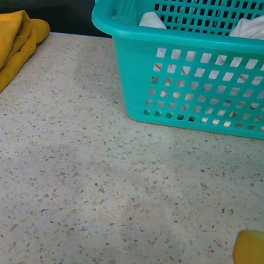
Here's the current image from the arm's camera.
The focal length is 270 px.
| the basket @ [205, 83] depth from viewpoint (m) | 0.207 |
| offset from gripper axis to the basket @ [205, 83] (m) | right 0.082, then up 0.025 |
